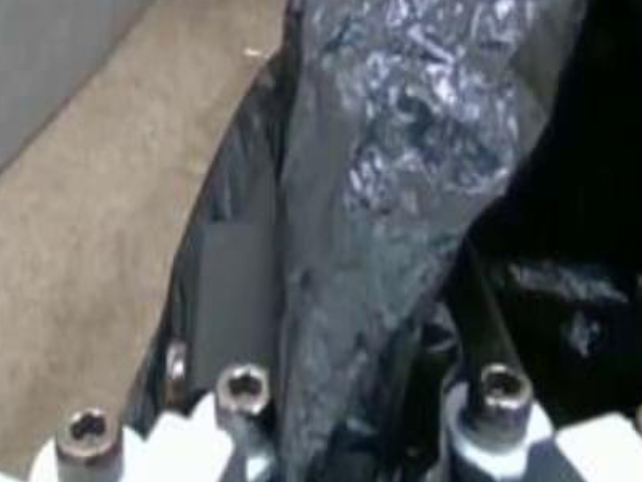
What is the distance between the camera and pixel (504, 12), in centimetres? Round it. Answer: Approximately 11 centimetres.
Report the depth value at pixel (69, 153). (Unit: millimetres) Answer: Approximately 761 millimetres.
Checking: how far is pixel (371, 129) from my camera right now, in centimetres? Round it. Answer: Approximately 10 centimetres.
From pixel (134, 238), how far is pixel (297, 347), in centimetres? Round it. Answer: Approximately 64 centimetres.
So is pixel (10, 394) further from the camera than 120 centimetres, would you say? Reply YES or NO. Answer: NO.
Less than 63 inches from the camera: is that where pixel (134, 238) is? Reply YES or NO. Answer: YES.
